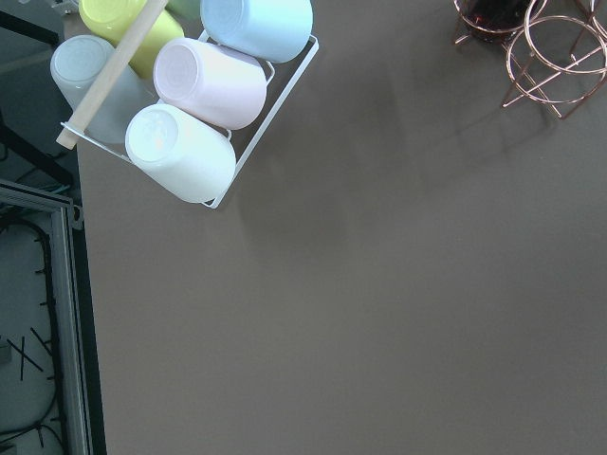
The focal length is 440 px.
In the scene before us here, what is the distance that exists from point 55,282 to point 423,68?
1.294 m

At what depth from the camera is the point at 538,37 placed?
46.7 cm

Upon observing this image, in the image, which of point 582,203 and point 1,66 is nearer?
point 582,203

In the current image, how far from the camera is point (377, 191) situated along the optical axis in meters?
0.479

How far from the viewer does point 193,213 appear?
0.515 metres

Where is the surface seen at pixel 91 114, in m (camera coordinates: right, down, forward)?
(-0.171, -0.094, 0.355)

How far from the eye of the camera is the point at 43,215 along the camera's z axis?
1390 mm

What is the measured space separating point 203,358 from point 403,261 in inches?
9.65

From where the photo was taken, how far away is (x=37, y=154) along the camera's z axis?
4.500ft

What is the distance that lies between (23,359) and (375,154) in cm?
136.8

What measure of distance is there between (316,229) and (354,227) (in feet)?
0.137

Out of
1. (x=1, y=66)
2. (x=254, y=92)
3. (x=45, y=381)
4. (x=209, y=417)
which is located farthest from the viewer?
(x=1, y=66)

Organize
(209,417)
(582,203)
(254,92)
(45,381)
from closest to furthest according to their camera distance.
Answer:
(254,92) → (582,203) → (209,417) → (45,381)

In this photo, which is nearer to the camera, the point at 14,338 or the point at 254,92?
the point at 254,92

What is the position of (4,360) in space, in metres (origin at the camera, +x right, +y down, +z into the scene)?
(-0.924, 0.403, 1.353)

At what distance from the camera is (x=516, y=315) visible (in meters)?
0.438

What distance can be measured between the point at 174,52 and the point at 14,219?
1.332 meters

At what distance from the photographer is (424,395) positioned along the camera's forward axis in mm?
445

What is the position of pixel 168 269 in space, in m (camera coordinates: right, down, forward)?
(-0.157, 0.046, 0.512)

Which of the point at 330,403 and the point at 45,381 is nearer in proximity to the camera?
the point at 330,403

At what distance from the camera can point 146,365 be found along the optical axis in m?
0.503

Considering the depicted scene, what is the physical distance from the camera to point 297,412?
467 mm

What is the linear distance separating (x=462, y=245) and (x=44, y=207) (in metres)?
1.279
